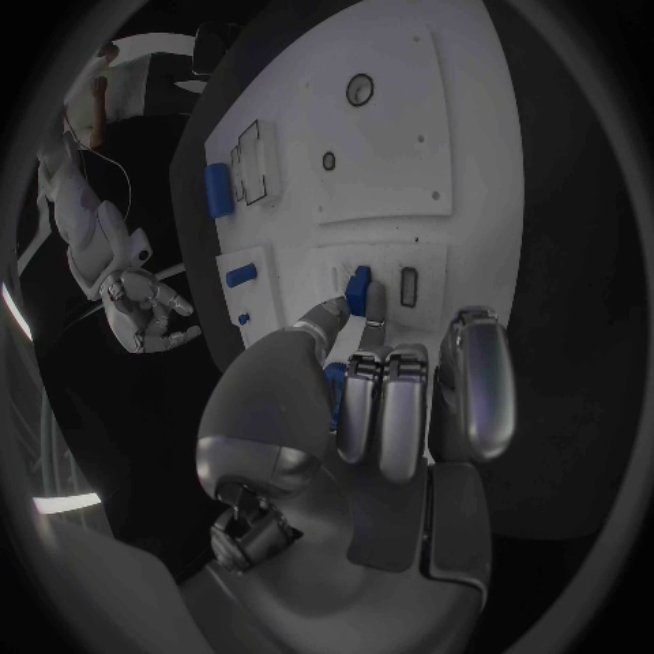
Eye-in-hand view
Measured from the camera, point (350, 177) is 11.8 centimetres away.
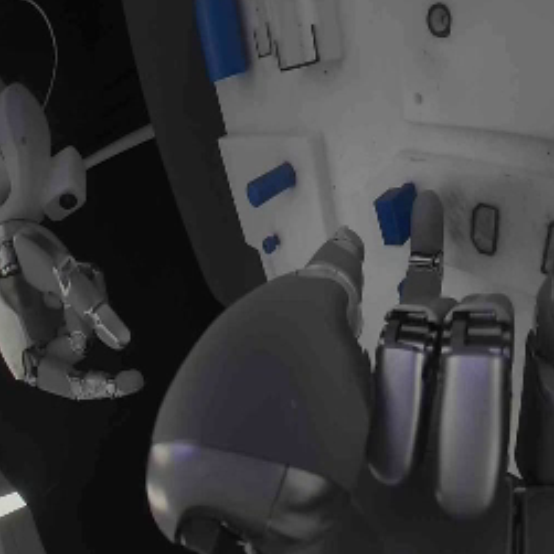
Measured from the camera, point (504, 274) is 11.9 centimetres away.
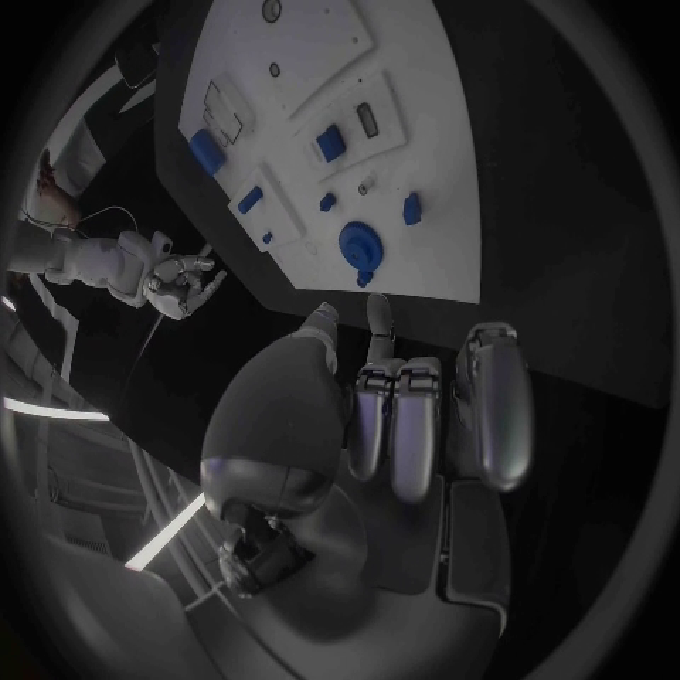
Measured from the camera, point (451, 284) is 20.1 centimetres away.
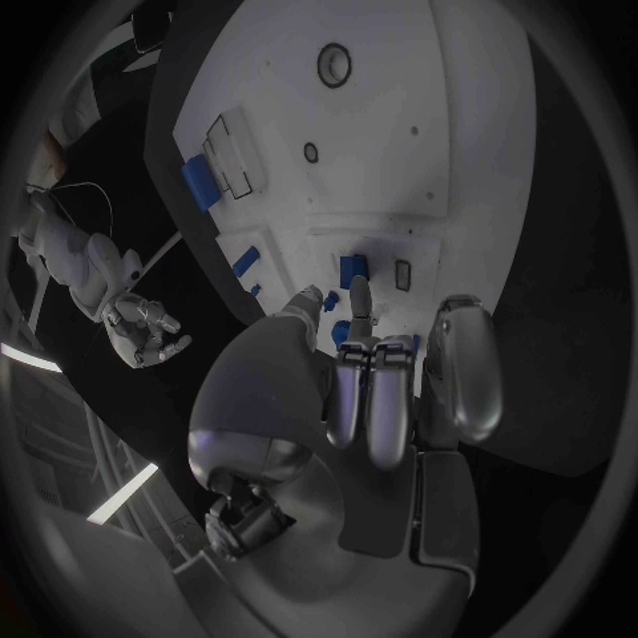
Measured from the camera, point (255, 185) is 14.4 centimetres away.
